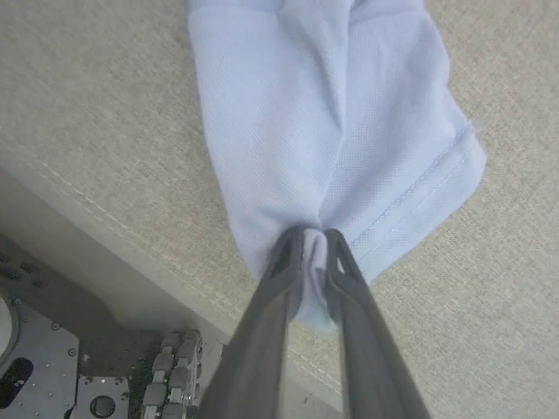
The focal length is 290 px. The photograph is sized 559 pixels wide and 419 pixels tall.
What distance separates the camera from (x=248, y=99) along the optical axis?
0.360 ft

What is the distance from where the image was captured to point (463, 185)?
0.12 meters

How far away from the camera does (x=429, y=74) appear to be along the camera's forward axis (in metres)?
0.11

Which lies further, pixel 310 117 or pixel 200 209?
pixel 200 209

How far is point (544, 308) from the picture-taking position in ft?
0.49

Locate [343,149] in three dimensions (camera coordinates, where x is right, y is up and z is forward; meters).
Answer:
(0.026, 0.025, 0.116)

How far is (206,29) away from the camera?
10.7cm

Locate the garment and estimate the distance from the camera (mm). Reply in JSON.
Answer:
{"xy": [325, 105], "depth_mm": 109}

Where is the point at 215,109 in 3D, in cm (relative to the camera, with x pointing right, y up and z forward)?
(-2.4, 3.8, 11.1)

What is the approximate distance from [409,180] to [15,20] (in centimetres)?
17.3

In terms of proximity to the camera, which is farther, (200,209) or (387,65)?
(200,209)

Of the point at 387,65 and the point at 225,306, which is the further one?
the point at 225,306

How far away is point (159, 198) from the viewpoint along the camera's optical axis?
0.441ft

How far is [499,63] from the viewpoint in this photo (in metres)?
0.13

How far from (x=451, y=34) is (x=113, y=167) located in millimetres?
167

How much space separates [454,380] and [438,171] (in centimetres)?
12.7

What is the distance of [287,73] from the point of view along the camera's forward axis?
0.11m

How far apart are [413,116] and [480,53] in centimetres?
6.3
